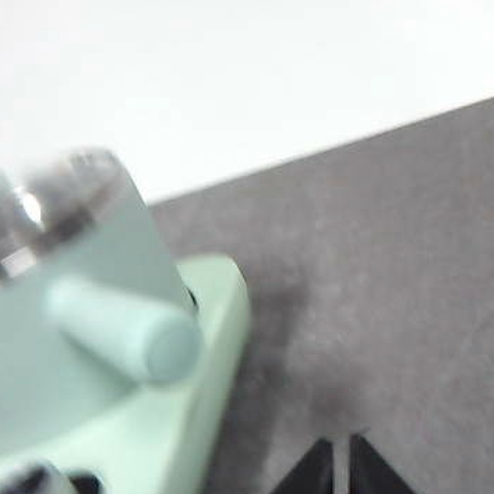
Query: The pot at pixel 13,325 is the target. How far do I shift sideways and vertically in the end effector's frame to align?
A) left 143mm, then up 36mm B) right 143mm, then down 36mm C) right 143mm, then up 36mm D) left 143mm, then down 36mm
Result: D
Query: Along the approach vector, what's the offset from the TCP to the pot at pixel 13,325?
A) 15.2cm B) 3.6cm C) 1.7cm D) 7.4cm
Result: A
